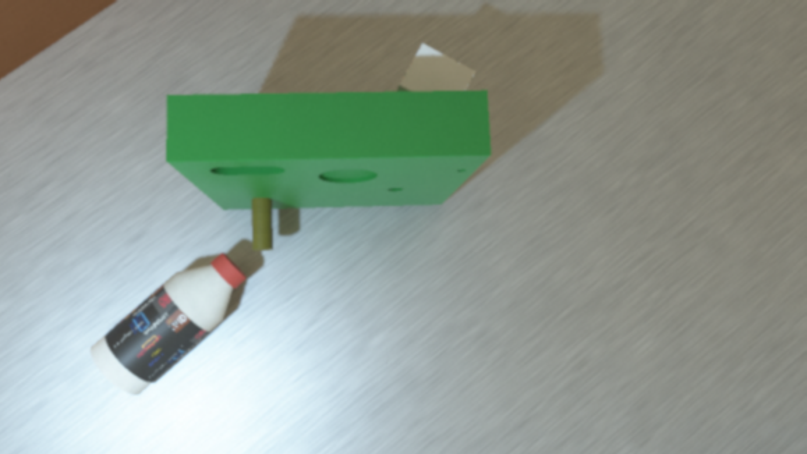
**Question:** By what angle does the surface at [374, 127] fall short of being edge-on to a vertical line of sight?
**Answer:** 90°

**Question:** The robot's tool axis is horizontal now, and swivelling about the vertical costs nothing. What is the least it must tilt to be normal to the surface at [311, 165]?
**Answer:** 1°

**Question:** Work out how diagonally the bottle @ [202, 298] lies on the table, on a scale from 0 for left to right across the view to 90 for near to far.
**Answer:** 43°

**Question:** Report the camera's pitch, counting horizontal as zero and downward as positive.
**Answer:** 79°

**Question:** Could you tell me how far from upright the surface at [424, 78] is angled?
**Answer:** 90°

